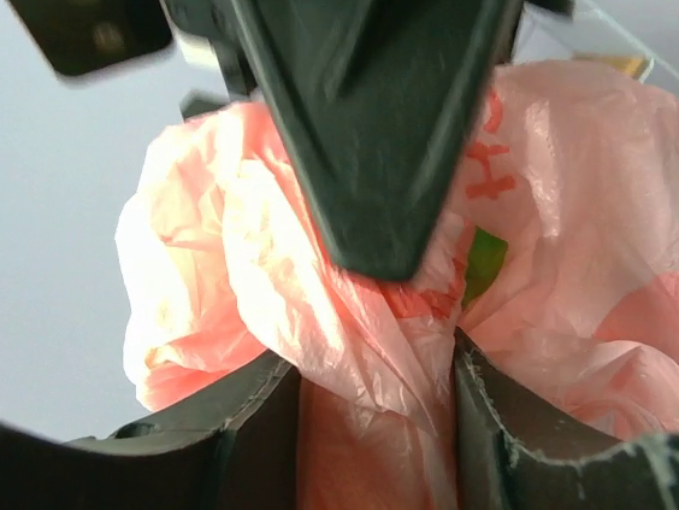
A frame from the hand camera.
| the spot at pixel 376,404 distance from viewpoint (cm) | 9.9 |
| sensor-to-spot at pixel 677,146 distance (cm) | 13.0 |
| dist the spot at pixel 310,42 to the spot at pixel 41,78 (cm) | 80.4 |
